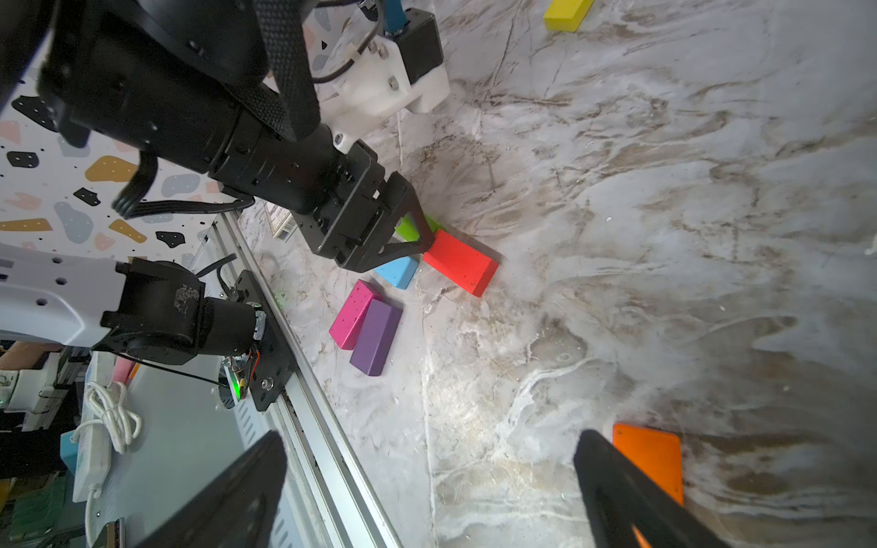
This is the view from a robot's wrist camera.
<question>need width of the red block near column 470, row 269
I need it in mm. Answer in a sentence.</question>
<answer>My estimate is 28 millimeters.</answer>
<question>please estimate depth for the orange block near column 653, row 448
I need it in mm. Tell me briefly.</question>
<answer>155 millimeters or so.</answer>
